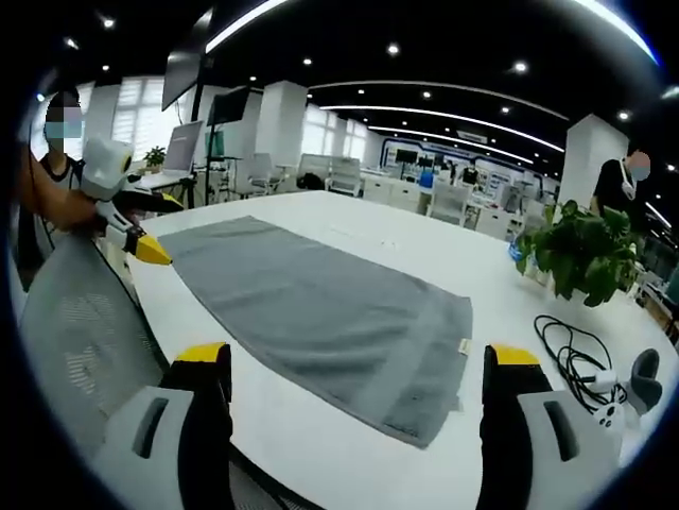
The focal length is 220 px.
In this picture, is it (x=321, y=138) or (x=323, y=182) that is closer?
(x=323, y=182)

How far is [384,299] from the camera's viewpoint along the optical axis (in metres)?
0.402

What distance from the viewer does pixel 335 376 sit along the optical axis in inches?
9.19

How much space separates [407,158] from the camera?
5.442 metres

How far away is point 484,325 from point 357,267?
0.988 feet

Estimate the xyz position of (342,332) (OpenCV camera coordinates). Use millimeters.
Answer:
(-12, 121, 308)

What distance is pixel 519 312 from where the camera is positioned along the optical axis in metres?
0.388

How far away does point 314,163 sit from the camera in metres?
3.155

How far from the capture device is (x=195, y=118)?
755 mm

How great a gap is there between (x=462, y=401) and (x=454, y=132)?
6.909m

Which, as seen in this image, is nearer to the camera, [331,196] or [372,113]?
[331,196]

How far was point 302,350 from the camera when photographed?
26.5cm

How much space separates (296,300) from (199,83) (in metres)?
1.144

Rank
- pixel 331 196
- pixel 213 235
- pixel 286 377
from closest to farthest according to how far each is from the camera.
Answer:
pixel 286 377, pixel 213 235, pixel 331 196

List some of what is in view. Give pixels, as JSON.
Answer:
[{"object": "black cable", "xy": [568, 344]}]

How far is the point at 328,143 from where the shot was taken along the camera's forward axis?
6041 millimetres

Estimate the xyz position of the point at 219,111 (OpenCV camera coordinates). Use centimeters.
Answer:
(-124.7, -129.8, 155.7)

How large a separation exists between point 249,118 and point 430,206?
4562mm
